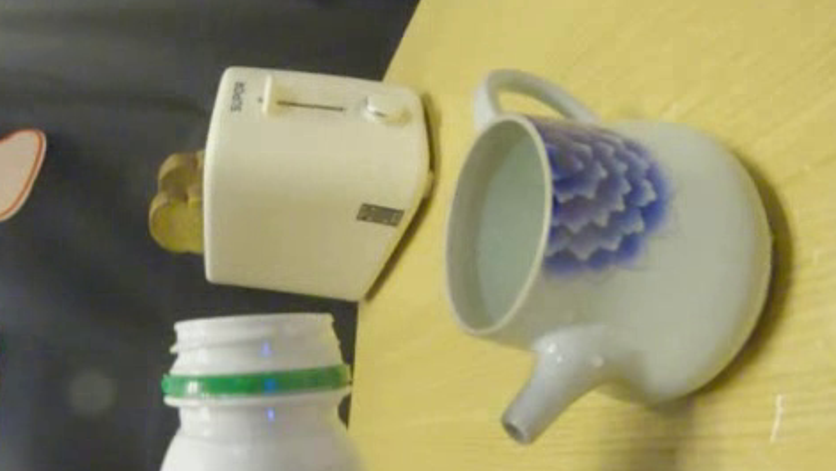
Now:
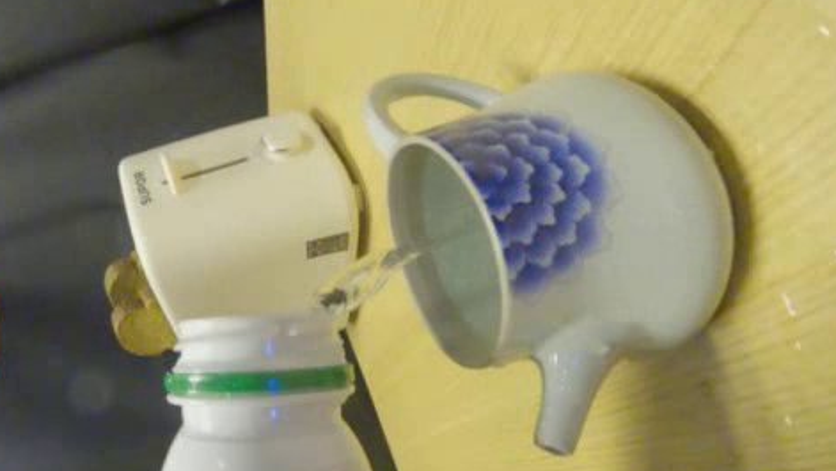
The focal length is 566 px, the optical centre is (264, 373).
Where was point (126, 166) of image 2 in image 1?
[232, 73]
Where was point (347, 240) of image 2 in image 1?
[400, 217]
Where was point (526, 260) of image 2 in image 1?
[566, 245]
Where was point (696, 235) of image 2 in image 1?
[725, 300]
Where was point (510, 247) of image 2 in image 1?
[557, 228]
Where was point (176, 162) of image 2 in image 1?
[279, 87]
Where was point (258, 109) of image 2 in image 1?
[374, 73]
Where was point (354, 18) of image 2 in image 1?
[510, 21]
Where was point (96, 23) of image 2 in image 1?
out of view
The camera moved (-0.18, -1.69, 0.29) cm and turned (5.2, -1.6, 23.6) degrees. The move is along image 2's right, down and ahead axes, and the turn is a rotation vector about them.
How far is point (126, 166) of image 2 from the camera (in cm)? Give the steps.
Match in image 1: (232, 73)
Lens distortion: too large to triangulate
Depth by eye ≈ 37.9 cm
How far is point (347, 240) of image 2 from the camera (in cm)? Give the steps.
Match in image 1: (400, 217)
Lens distortion: too large to triangulate
Depth by eye ≈ 39.4 cm
